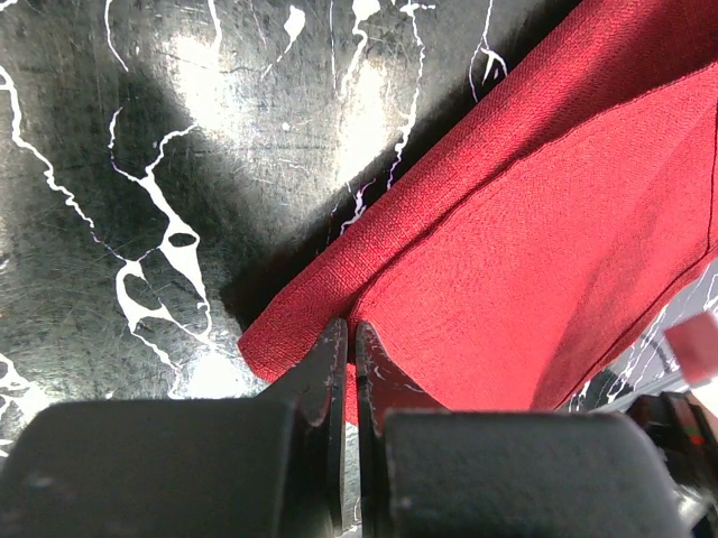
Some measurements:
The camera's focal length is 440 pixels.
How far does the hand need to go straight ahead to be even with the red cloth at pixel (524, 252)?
Projected onto the approach axis, the distance from the fingertips to the red cloth comes to 4.3 cm.
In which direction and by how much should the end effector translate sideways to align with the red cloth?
Relative to the jaws, the side-to-side position of the red cloth is 7.0 cm to the right.
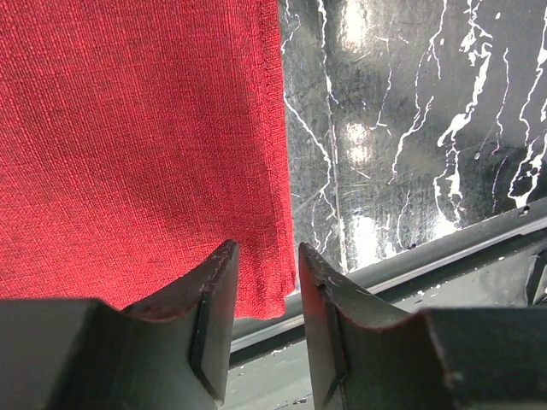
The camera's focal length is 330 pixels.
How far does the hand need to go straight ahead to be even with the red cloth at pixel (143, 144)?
Projected onto the approach axis, the distance from the fingertips to the red cloth comes to 2.2 cm.
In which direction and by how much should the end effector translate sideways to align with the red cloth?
Relative to the jaws, the side-to-side position of the red cloth is 5.1 cm to the left.
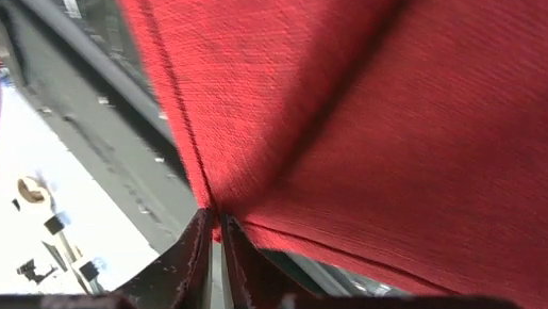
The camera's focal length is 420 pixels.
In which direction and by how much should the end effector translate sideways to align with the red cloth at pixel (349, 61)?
Relative to the jaws, the side-to-side position of the red cloth is 3.1 cm to the right.
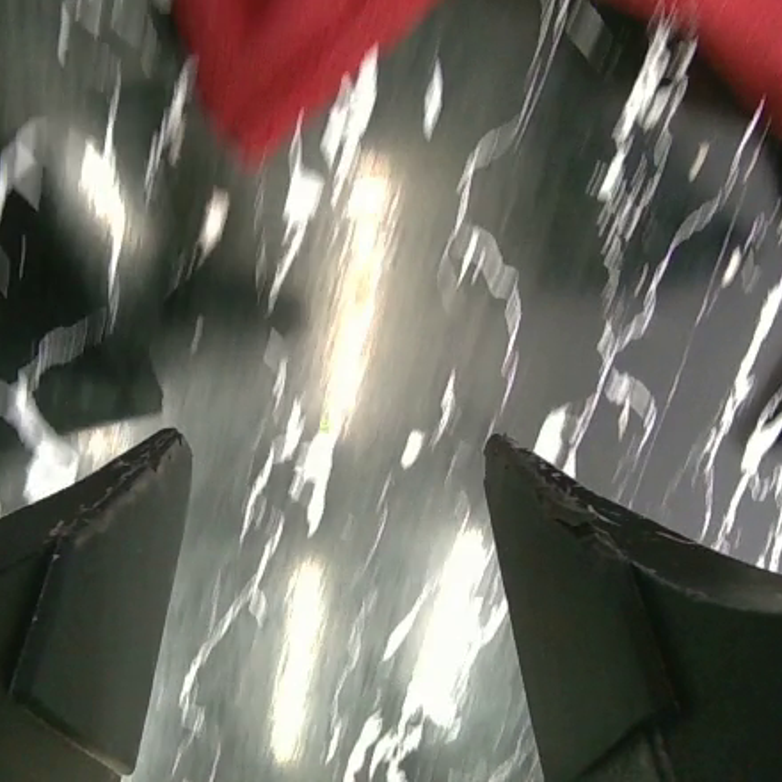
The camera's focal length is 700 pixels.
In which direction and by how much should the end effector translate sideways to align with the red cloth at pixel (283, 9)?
Relative to the jaws, the side-to-side position of the red cloth at pixel (283, 9) is 1.1 cm to the left.
